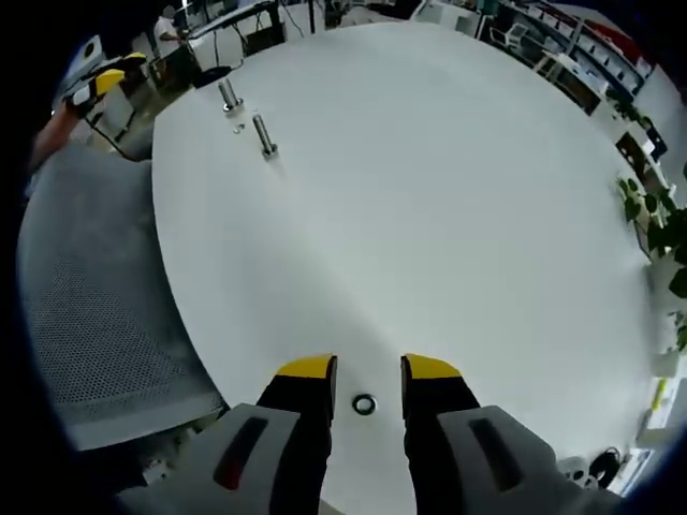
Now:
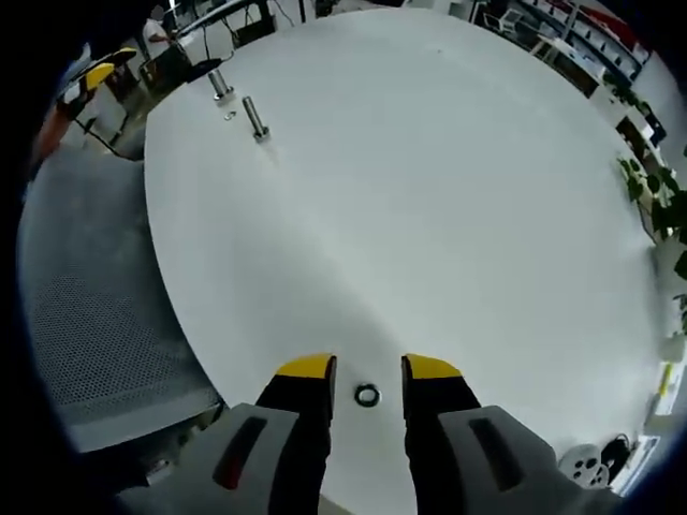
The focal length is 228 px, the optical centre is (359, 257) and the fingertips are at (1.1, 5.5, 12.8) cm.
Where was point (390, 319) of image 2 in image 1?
[388, 330]
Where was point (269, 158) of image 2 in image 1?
[277, 174]
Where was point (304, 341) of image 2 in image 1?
[304, 344]
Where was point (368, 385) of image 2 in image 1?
[365, 394]
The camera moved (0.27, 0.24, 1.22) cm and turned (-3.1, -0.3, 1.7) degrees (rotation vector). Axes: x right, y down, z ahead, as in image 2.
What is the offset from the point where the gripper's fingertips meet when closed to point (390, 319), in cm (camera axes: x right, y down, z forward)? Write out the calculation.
Same point in image 1: (388, 330)
Lens distortion: small
Corrected for the turn = (388, 330) rotated by (3.1, 0.3, -1.7) degrees = (391, 316)
Parallax in y = 316 - 319 = -3 px, too small to triangulate
Estimated depth ≈ 16.5 cm
Right of the camera ≈ 2.3 cm
Down from the camera ≈ 4.7 cm
From the fingertips = (right, down, depth) - fingertips = (2.3, 4.7, 16.5) - (1.1, 5.5, 12.8) = (1.2, -0.8, 3.7) cm
Between the fingers? no
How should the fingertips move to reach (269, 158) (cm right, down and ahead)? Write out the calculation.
Same point in image 1: (277, 174)
Lens distortion: too large to triangulate
Estimated depth ≈ 21.3 cm
Right of the camera ≈ -9.5 cm
Down from the camera ≈ -10.6 cm
From the fingertips = (right, down, depth) - fingertips = (-9.5, -10.6, 21.3) - (1.1, 5.5, 12.8) = (-10.6, -16.1, 8.5) cm
Between the fingers? no
